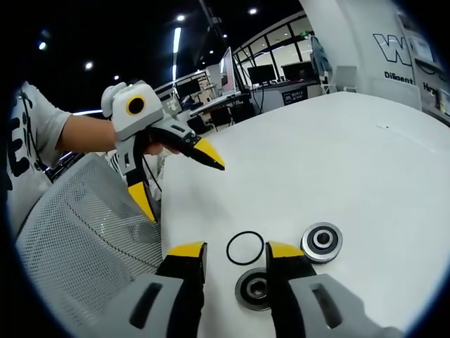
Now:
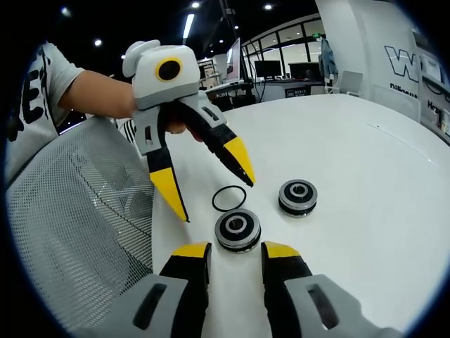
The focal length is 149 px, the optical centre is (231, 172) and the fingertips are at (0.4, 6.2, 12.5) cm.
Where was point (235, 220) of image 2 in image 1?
[256, 283]
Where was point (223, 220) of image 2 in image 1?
[243, 280]
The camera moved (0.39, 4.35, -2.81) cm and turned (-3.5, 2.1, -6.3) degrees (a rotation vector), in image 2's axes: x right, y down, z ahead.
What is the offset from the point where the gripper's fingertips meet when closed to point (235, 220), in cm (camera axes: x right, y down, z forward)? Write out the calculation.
Same point in image 1: (256, 283)
Lens distortion: too large to triangulate
Estimated depth ≈ 13.2 cm
Right of the camera ≈ 0.4 cm
Down from the camera ≈ 4.4 cm
From the fingertips = (right, down, depth) - fingertips = (0.4, 4.4, 13.2) - (0.4, 6.2, 12.5) = (0.0, -1.8, 0.7) cm
Between the fingers? maybe
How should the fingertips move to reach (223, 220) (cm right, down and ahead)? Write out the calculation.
Same point in image 1: (243, 280)
Lens distortion: too large to triangulate
Estimated depth ≈ 13.6 cm
Right of the camera = (x - centre x) · depth / focal length = (223 - 231) · 13.6 / 149 = -0.7 cm
Down from the camera = (y - centre y) · depth / focal length = (220 - 172) · 13.6 / 149 = 4.4 cm
From the fingertips = (right, down, depth) - fingertips = (-0.7, 4.4, 13.6) - (0.4, 6.2, 12.5) = (-1.1, -1.8, 1.1) cm
Between the fingers? maybe
